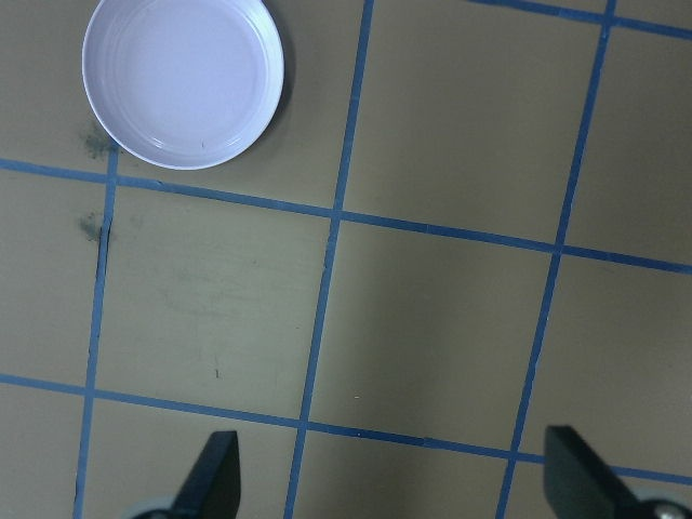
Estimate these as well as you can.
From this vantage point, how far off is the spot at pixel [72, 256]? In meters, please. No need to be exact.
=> 0.54 meters.
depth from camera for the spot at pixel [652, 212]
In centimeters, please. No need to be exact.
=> 53 centimeters.
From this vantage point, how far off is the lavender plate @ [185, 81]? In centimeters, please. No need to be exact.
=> 51 centimeters.
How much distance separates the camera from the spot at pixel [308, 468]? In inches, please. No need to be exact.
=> 22 inches.
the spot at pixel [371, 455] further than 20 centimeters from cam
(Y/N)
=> Y.
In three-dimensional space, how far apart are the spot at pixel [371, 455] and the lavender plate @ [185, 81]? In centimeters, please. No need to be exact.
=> 45 centimeters.
